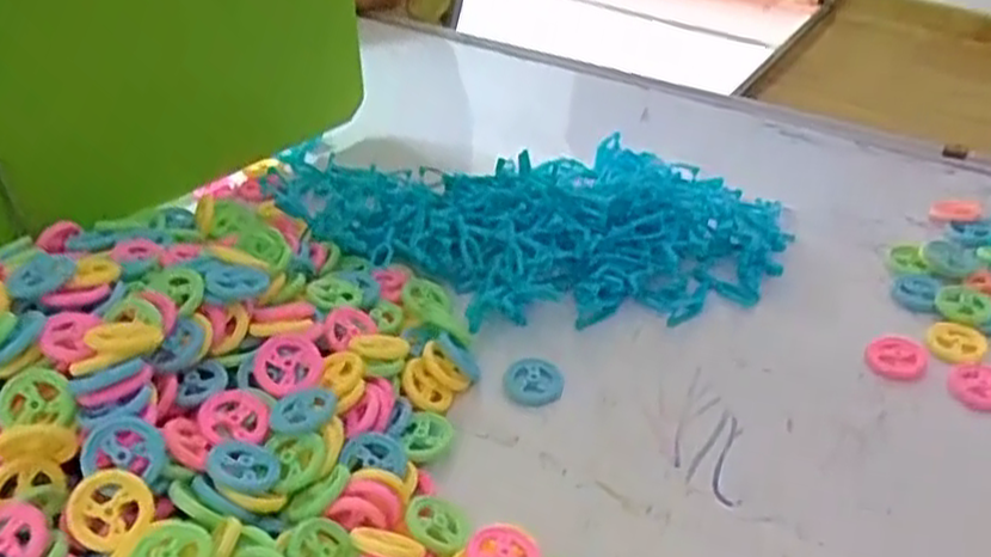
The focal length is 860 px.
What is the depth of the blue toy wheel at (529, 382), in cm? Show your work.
Edge pixels: (502, 382), (564, 382)
Actual size ≈ 3.2 cm
Size in pixels = 564 - 502 = 62 px
Depth = focal length * actual size / size in pixels = 860 * 3.2 / 62 = 44.4 cm
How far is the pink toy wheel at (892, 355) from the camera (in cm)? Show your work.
Edge pixels: (864, 358), (928, 358)
Actual size ≈ 3.4 cm
Size in pixels = 928 - 864 = 64 px
Depth = focal length * actual size / size in pixels = 860 * 3.4 / 64 = 45.7 cm
